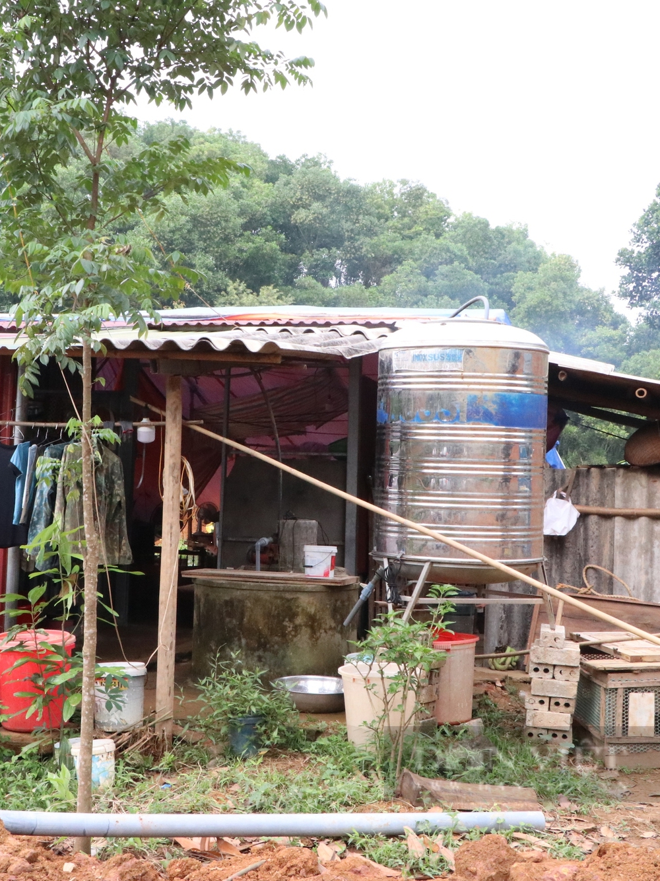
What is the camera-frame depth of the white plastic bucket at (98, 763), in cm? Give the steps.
Edge pixels: (94, 738), (94, 790)
Physical size parallel to the image plane ≈ 27.3 cm
Size in pixels = 790 - 738 = 52 px
Focal length ≈ 960 px
Depth = focal length · physical size / size in pixels = 960 · 27.3 / 52 = 504.0 cm
